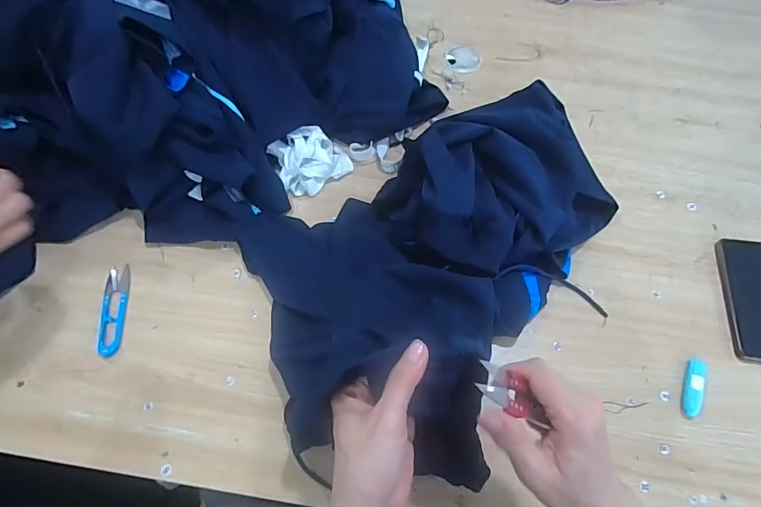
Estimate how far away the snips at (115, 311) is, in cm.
52.7
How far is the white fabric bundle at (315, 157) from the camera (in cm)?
59.7
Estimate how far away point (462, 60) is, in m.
0.712
